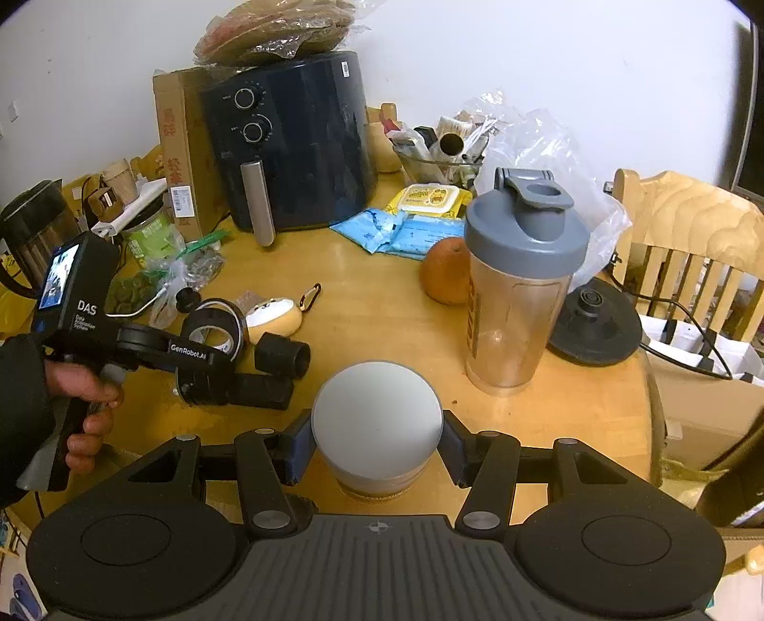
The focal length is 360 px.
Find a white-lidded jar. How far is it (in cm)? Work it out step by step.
Position in the image: (377, 421)
Edge pixels: (324, 459), (436, 393)
Apparent size = √((436 - 324)² + (459 - 393)²) = 130 px
True size ≈ 4.6 cm
Distance = focal length · true size / apparent size = 360 · 4.6 / 130 = 12.7 cm
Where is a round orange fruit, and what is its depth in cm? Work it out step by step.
Position in the image: (447, 277)
Edge pixels: (444, 238), (444, 305)
Apparent size = 305 - 238 = 67 px
True size ≈ 7.7 cm
Distance = focal length · true size / apparent size = 360 · 7.7 / 67 = 41.4 cm
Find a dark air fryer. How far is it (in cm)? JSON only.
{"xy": [296, 144], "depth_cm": 46.5}
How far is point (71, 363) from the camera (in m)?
0.189
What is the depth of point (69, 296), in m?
0.170
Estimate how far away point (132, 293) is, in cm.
46.7
